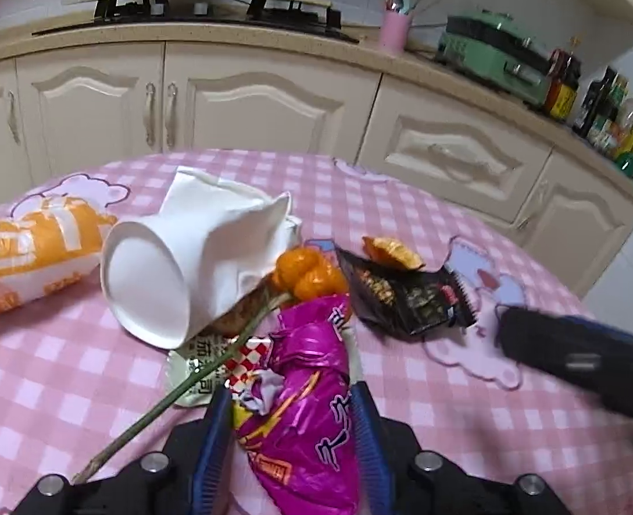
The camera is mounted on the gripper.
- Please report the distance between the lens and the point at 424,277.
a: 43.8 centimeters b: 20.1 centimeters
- b
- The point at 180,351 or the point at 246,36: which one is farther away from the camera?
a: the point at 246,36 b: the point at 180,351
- a
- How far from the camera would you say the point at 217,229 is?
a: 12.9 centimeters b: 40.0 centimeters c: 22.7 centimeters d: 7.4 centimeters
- a
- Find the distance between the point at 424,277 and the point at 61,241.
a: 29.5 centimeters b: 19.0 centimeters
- b
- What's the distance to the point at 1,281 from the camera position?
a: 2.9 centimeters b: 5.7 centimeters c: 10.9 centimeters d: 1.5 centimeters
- c
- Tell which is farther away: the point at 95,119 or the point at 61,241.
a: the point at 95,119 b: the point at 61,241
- a
